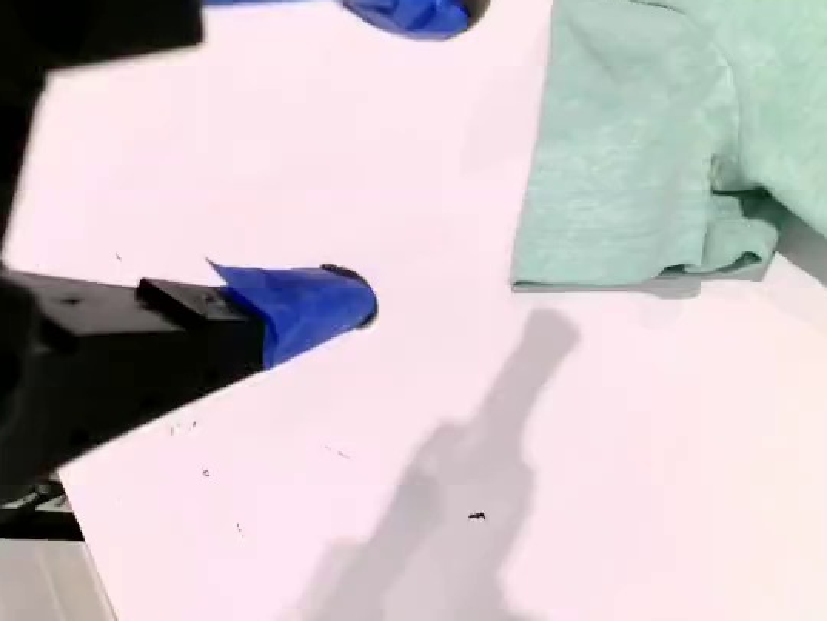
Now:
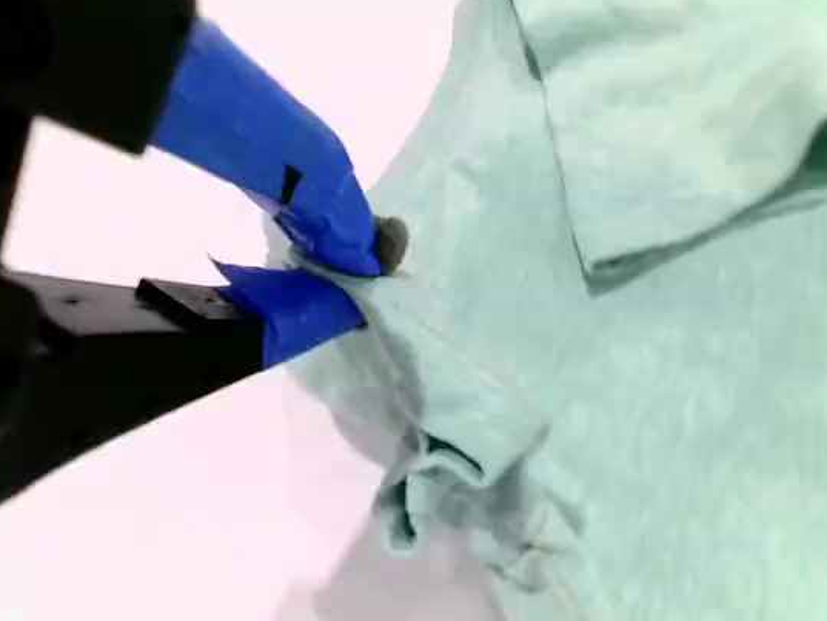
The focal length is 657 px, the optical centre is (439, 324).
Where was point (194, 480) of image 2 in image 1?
[370, 200]
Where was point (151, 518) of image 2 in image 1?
[324, 237]
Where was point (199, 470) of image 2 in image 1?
[375, 191]
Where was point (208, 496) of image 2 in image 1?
[385, 212]
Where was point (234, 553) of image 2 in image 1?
[414, 254]
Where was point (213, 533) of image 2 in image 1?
[391, 241]
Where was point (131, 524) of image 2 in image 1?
[303, 245]
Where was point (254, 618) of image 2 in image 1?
[436, 303]
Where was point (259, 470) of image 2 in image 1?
[441, 183]
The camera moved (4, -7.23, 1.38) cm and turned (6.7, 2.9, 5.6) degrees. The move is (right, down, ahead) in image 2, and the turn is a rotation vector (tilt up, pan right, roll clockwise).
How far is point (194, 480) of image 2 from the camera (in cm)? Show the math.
In image 1: (370, 200)
Lens distortion: too large to triangulate
Depth by eye ≈ 21.5 cm
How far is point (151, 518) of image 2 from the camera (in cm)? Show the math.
In image 1: (324, 237)
Lens distortion: too large to triangulate
Depth by eye ≈ 22.2 cm
